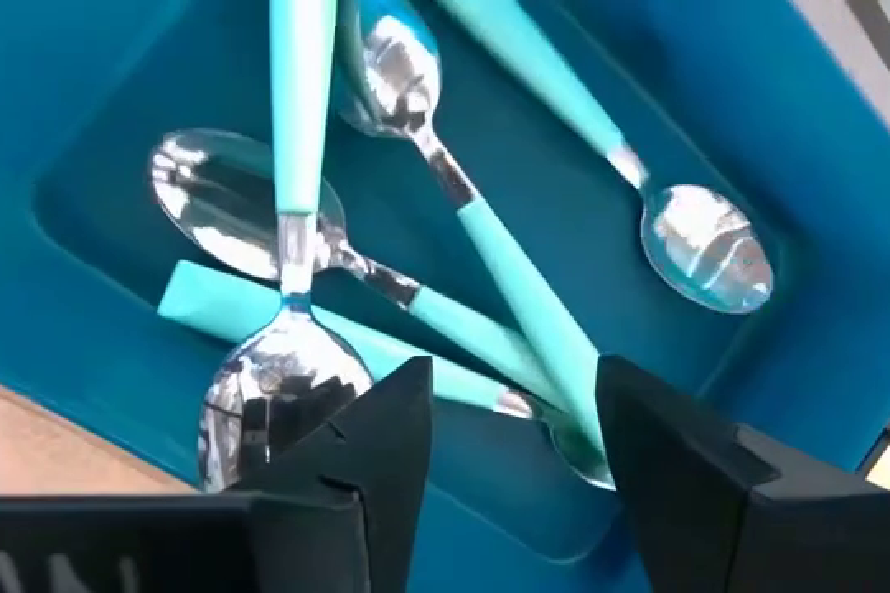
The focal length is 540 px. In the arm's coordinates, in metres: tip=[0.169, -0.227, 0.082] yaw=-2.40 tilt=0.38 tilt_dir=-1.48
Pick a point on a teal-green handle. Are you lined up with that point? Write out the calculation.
Teal-green handle: at (562, 345)
Spot straight below the gripper: (456, 335)
Error right in the image ~ 0.033 m
Error up in the image ~ -0.002 m
Image right, in the arm's axes = (cos(yaw), sin(yaw)) = (cos(-2.40), sin(-2.40)) = (-0.737, -0.675)
Image up, in the arm's axes = (-sin(yaw), cos(yaw)) = (0.675, -0.737)
Move = error right * image right + error up * image up = 0.033 * (-0.737, -0.675) + (-0.002) * (0.675, -0.737) = (-0.026, -0.021) m
Goal = tip + move = (0.169, -0.227) + (-0.026, -0.021) = (0.143, -0.248) m
Distance to move = sqrt((-0.026)**2 + (-0.021)**2) = 0.033 m
Lined up (within 0.02 m)? 0.033 >= 0.02, so no
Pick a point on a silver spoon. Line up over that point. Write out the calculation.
Silver spoon: at (290, 376)
Spot straight below the gripper: (456, 335)
Error right in the image ~ -0.047 m
Error up in the image ~ 0.000 m
Image right, in the arm's axes = (cos(yaw), sin(yaw)) = (cos(-2.40), sin(-2.40)) = (-0.737, -0.675)
Image up, in the arm's axes = (-sin(yaw), cos(yaw)) = (0.675, -0.737)
Move = error right * image right + error up * image up = -0.047 * (-0.737, -0.675) + 0.000 * (0.675, -0.737) = (0.035, 0.032) m
Goal = tip + move = (0.169, -0.227) + (0.035, 0.032) = (0.204, -0.195) m
Distance to move = sqrt(0.035**2 + 0.032**2) = 0.047 m
Lined up before the move (within 0.02 m)? 0.047 >= 0.02, so no
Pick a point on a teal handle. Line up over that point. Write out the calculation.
Teal handle: at (302, 175)
Spot straight below the gripper: (456, 335)
Error right in the image ~ -0.047 m
Error up in the image ~ 0.047 m
Image right, in the arm's axes = (cos(yaw), sin(yaw)) = (cos(-2.40), sin(-2.40)) = (-0.737, -0.675)
Image up, in the arm's axes = (-sin(yaw), cos(yaw)) = (0.675, -0.737)
Move = error right * image right + error up * image up = -0.047 * (-0.737, -0.675) + 0.047 * (0.675, -0.737) = (0.066, -0.003) m
Goal = tip + move = (0.169, -0.227) + (0.066, -0.003) = (0.235, -0.230) m
Distance to move = sqrt(0.066**2 + (-0.003)**2) = 0.066 m
Lined up before the move (within 0.02 m)? 0.066 >= 0.02, so no
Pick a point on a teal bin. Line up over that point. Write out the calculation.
Teal bin: at (722, 88)
Spot straight below the gripper: (456, 335)
Error right in the image ~ 0.089 m
Error up in the image ~ 0.085 m
Image right, in the arm's axes = (cos(yaw), sin(yaw)) = (cos(-2.40), sin(-2.40)) = (-0.737, -0.675)
Image up, in the arm's axes = (-sin(yaw), cos(yaw)) = (0.675, -0.737)
Move = error right * image right + error up * image up = 0.089 * (-0.737, -0.675) + 0.085 * (0.675, -0.737) = (-0.008, -0.123) m
Goal = tip + move = (0.169, -0.227) + (-0.008, -0.123) = (0.161, -0.350) m
Distance to move = sqrt((-0.008)**2 + (-0.123)**2) = 0.123 m
Lined up before the move (within 0.02 m)? 0.123 >= 0.02, so no
